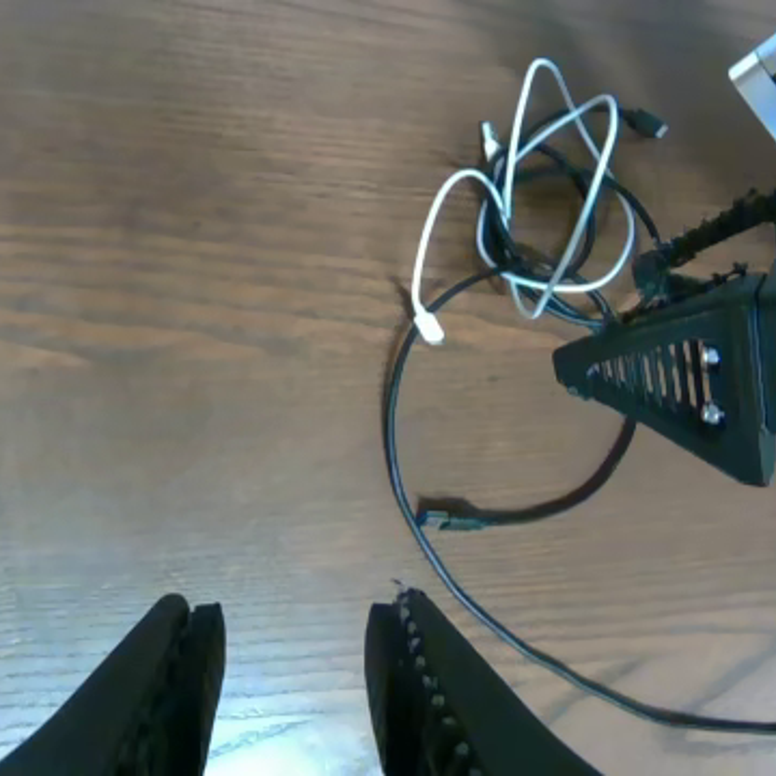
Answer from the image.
[INFO] claw alignment to the small plug at 647,126: right 218 mm and up 28 mm
[INFO] gripper approach offset of the white plug at 427,324: 283 mm
[INFO] gripper lateral delta to the white plug at 427,324: right 71 mm
